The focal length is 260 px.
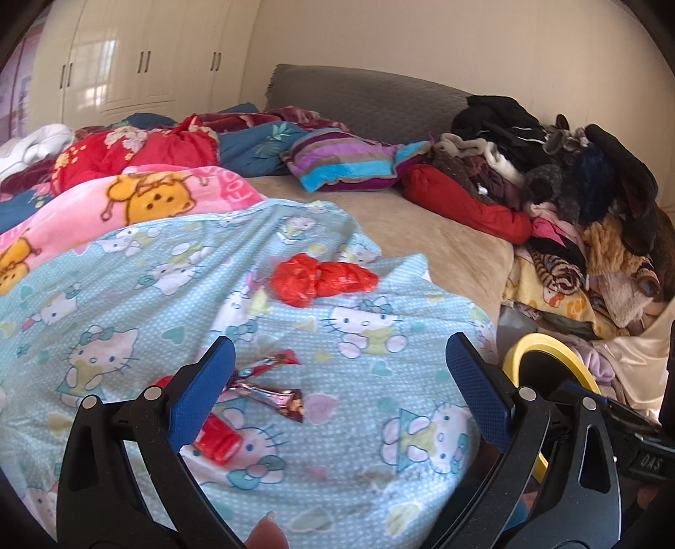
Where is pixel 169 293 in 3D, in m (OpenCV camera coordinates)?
(-0.221, 0.032, 0.291)

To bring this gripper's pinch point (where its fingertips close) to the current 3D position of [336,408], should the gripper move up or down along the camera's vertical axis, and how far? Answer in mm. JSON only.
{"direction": "down", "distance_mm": 98}

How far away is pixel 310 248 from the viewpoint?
0.44 m

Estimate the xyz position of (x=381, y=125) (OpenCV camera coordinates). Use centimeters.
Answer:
(28.0, -90.4, 144.2)

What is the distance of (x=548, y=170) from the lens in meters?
0.65

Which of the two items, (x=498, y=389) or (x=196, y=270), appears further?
(x=196, y=270)

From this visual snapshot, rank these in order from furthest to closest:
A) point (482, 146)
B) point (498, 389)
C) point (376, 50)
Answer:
point (376, 50) > point (482, 146) > point (498, 389)

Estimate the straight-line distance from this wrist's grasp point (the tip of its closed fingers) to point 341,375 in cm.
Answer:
14.8

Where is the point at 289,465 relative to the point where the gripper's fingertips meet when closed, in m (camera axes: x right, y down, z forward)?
(-0.039, 0.125, 0.034)

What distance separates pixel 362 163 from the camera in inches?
30.25

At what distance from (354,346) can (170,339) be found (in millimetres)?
216

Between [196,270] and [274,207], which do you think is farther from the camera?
[274,207]

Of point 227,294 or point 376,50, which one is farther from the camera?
point 376,50

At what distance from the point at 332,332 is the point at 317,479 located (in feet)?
0.59

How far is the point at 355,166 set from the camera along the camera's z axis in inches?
29.57

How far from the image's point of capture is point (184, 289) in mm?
301

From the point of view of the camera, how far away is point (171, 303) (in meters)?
0.27

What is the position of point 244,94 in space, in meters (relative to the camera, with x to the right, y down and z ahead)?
(-1.036, -1.961, 2.306)

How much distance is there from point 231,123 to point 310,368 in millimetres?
1230

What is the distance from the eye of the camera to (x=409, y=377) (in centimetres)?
27.5

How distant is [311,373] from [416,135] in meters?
1.50

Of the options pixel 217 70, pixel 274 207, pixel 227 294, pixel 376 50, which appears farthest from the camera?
pixel 217 70

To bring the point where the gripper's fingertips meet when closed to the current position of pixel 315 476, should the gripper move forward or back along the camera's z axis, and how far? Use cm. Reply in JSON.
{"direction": "forward", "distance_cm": 2.9}

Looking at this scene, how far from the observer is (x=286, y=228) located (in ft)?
1.54

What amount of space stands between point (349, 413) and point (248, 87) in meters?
3.12

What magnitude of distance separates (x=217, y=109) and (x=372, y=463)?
123.31 inches

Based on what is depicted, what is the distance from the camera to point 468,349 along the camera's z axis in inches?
3.63
